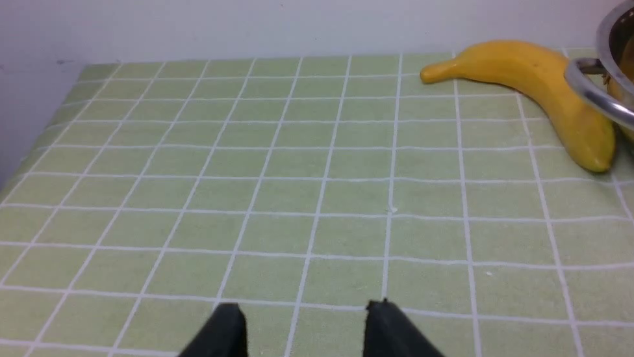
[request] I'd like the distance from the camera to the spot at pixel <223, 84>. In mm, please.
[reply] Approx. 552 millimetres
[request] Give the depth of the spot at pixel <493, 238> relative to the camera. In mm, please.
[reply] Approx. 352 millimetres
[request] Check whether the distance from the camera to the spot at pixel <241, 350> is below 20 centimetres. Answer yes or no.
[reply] Yes
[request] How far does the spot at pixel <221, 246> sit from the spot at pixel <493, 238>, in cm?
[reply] Approx. 16.6 centimetres
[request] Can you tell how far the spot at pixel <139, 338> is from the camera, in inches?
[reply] Approx. 12.2 inches
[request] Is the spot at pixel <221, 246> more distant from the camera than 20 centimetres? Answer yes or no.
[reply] Yes
